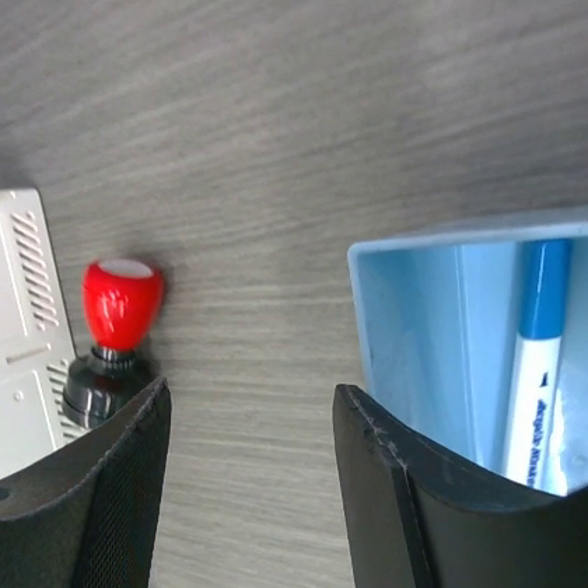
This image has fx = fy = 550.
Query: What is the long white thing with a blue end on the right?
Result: A marker with a blue cap
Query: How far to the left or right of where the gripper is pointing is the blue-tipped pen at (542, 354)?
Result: Right: 8.7 centimetres.
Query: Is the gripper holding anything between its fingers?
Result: No, nothing is between them
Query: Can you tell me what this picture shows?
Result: Two dark gripper fingers reach over a grey wood-grain surface with a red-and-black knob-like object, part of a pale slotted panel, and a light blue bin with a capped marker inside.
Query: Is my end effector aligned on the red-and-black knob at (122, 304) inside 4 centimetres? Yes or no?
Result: No.
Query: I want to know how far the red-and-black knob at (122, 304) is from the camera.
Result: ~23.8 centimetres.
